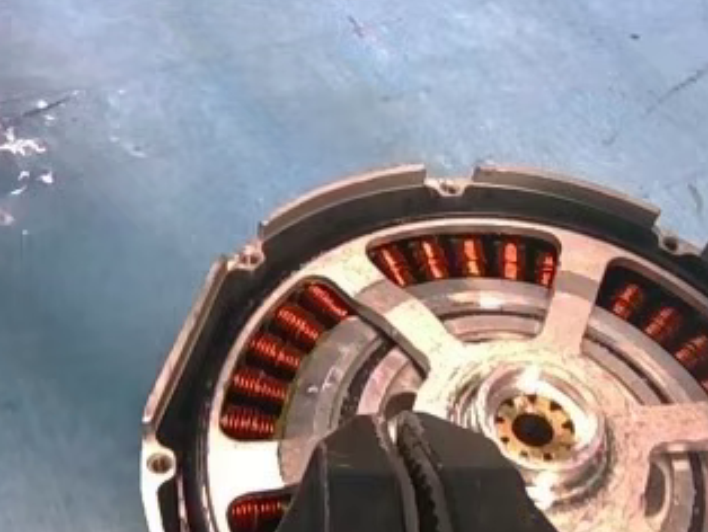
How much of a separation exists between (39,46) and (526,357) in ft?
0.42

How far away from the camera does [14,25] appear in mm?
191

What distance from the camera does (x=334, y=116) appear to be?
186 millimetres

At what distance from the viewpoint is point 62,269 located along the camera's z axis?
0.15m

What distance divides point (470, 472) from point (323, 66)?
132 mm

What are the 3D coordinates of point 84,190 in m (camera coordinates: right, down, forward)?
(-0.050, -0.014, 0.163)

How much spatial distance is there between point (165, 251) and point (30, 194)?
0.093ft

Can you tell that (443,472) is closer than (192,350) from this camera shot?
Yes

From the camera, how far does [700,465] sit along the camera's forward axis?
0.11 meters

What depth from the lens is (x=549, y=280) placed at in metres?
0.13

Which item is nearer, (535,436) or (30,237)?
(535,436)

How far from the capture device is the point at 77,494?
124mm

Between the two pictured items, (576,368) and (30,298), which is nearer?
(576,368)

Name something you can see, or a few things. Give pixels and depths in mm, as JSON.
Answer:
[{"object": "silver hub", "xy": [526, 422], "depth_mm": 109}]

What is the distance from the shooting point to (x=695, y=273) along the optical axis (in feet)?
0.43

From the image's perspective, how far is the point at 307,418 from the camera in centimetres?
10.9

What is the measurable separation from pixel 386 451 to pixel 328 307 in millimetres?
36

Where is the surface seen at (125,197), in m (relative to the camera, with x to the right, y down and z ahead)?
(-0.042, -0.013, 0.164)
